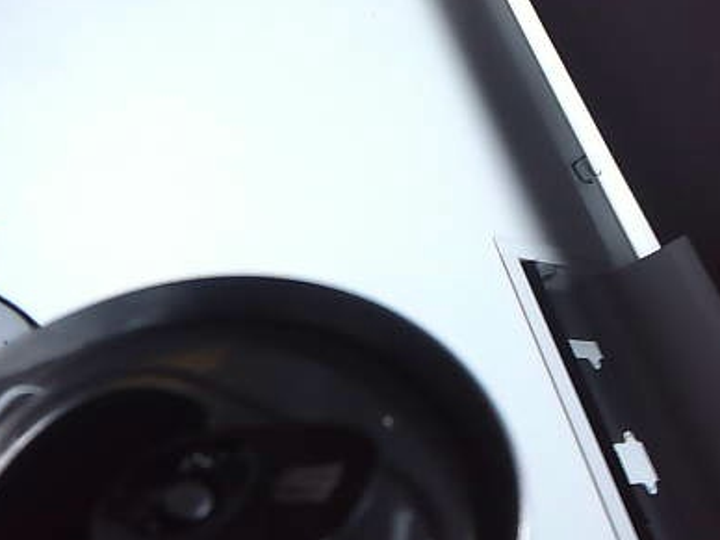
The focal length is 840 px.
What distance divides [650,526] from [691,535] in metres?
0.033

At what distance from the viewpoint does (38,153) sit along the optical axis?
0.298 metres

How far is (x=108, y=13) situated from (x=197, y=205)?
0.332ft

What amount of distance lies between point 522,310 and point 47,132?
10.30 inches

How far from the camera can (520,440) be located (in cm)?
39.7

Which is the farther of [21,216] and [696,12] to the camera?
[696,12]

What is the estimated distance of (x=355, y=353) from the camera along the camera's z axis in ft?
0.271

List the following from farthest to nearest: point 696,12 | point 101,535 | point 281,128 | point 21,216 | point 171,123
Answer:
point 696,12, point 281,128, point 171,123, point 21,216, point 101,535

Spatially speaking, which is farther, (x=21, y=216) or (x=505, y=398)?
(x=505, y=398)

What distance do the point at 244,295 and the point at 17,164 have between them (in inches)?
9.27

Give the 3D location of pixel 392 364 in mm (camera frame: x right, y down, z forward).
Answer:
(3, 9, 82)

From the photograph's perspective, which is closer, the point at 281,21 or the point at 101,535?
the point at 101,535

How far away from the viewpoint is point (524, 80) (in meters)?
0.624

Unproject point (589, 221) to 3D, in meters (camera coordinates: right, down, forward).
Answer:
(0.151, -0.032, 0.565)

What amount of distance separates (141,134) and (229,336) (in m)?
0.271

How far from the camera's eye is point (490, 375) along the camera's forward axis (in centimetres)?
40.7

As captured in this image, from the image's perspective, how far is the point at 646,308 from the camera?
513 millimetres

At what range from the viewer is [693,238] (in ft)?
1.738

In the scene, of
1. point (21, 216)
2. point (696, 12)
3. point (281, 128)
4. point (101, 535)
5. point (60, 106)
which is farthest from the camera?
point (696, 12)

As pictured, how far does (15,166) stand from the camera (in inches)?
11.38

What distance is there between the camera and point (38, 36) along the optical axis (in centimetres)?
32.7

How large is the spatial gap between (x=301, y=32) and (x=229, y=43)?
0.063 meters

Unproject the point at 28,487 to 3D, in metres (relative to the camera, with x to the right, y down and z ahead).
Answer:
(-0.029, 0.019, 0.074)
